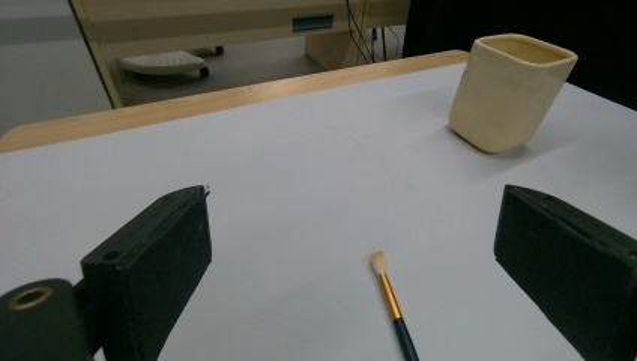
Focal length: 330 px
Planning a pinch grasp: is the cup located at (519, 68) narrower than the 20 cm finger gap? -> yes
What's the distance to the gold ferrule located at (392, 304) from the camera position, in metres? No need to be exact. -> 0.23
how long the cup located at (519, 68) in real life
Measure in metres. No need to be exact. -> 0.14
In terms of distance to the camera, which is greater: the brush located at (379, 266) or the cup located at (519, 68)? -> cup
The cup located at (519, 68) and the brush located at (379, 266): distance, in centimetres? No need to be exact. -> 23
